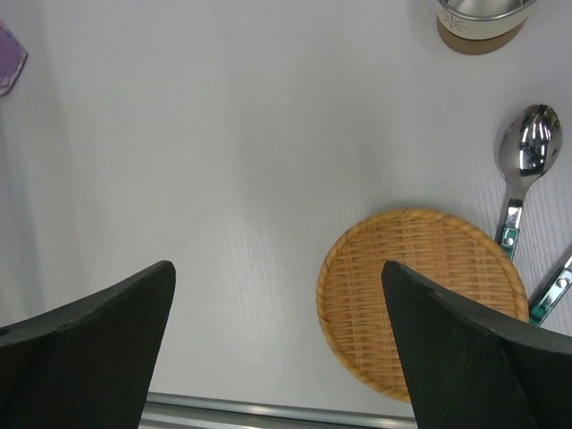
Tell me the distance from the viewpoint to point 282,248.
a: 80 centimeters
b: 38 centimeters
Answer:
b
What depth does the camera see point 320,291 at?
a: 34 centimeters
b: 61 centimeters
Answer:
a
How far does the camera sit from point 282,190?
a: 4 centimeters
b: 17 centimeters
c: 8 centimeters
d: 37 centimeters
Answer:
d
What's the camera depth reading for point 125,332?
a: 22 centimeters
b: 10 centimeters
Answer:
b
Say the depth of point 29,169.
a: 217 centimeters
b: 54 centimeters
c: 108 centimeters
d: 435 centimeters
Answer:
b
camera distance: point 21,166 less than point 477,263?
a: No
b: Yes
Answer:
a
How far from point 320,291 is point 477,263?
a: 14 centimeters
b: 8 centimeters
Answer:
a
